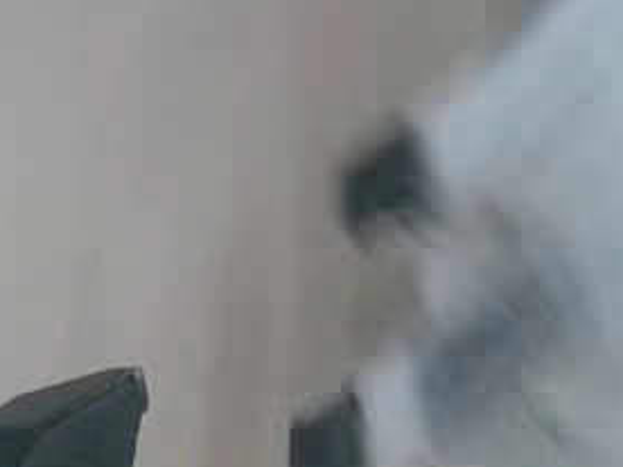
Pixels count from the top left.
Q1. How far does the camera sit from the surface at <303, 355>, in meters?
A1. 0.194 meters.

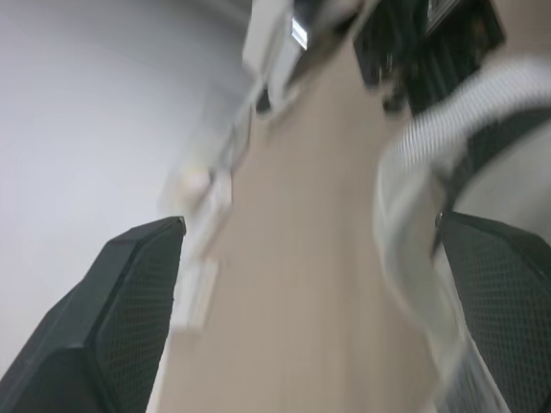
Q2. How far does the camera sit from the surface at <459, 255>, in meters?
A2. 0.091 meters.

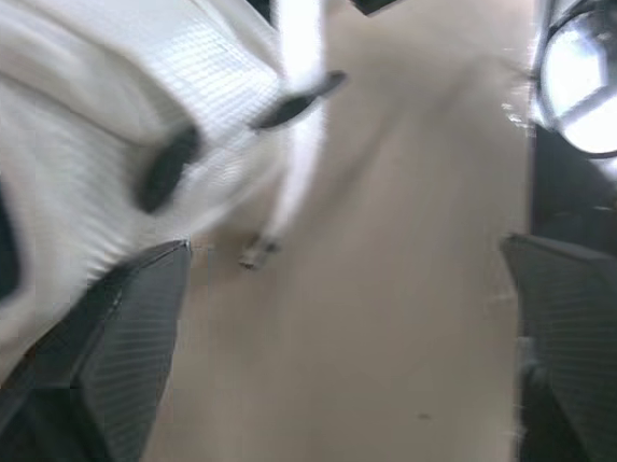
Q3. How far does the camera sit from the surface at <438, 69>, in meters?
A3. 0.271 meters.

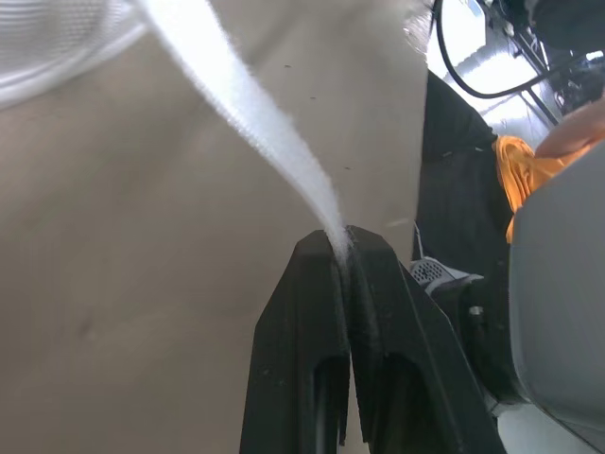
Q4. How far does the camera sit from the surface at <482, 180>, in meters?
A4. 0.792 meters.

